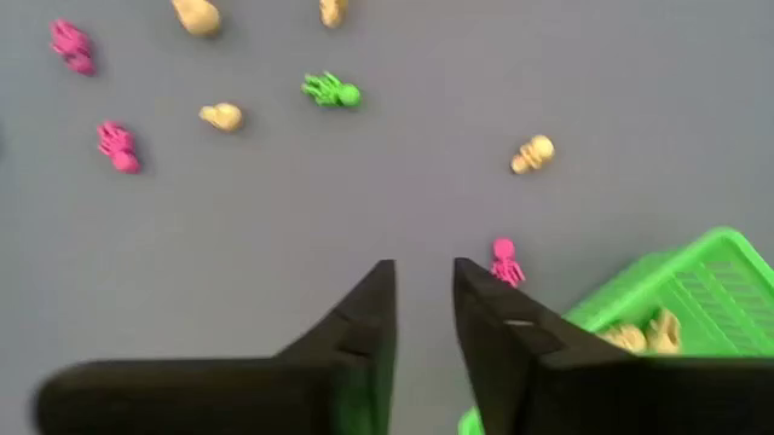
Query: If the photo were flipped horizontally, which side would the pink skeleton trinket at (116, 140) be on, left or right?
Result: right
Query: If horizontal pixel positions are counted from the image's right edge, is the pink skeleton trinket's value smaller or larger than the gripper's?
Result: larger
